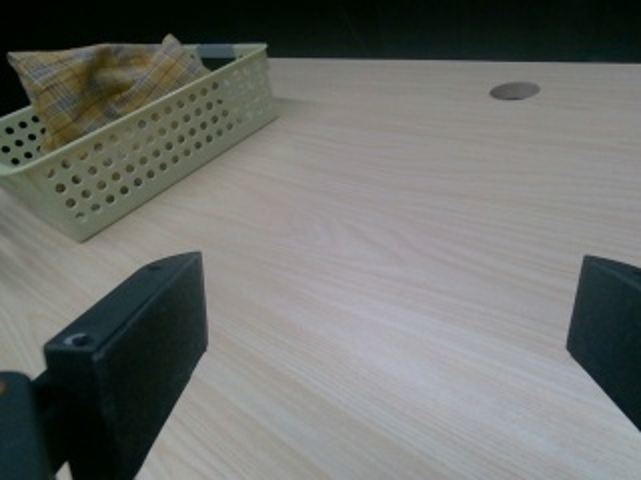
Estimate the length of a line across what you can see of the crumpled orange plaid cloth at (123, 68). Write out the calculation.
True span ≈ 15.2 cm
Edges: (30, 102), (183, 48)
Span in pixels = √((183 − 30)² + (102 − 48)²) = 162 px
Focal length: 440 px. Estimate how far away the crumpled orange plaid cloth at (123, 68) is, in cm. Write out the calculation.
Depth = focal length × true span ÷ span in pixels = 440 × 15.2 ÷ 162 = 41.3 cm
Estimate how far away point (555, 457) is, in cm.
17.6
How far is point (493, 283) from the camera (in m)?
0.26
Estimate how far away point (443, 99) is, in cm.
48.0
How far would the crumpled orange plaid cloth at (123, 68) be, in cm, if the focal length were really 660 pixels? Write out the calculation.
Depth = focal length × true span ÷ span in pixels = 660 × 15.2 ÷ 162 = 61.9 cm
